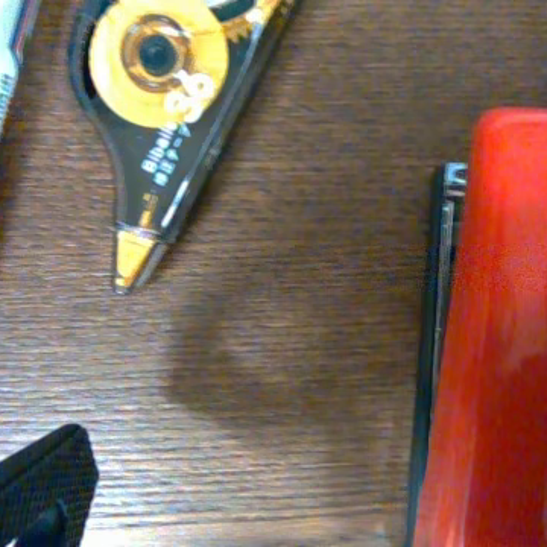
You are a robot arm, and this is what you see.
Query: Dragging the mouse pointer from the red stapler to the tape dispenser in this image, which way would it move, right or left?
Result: left
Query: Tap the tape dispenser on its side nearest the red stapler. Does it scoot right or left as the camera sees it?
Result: left
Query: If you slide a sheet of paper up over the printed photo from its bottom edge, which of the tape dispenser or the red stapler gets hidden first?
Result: the red stapler
